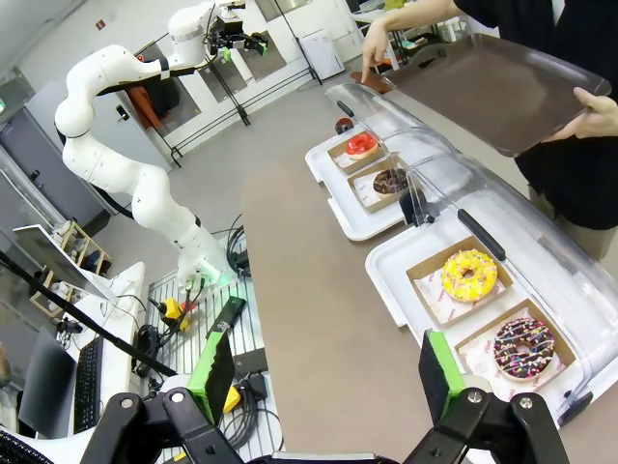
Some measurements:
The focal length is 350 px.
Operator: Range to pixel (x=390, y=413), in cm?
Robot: 47.8 cm.
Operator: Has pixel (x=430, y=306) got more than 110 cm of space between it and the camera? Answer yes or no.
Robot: No.
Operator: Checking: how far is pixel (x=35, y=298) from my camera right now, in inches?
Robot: 95.7 in.
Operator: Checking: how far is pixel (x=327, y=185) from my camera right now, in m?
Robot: 0.892 m.
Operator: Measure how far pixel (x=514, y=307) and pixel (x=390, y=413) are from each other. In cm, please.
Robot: 24.7 cm.
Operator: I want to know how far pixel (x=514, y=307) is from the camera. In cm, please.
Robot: 46.5 cm.
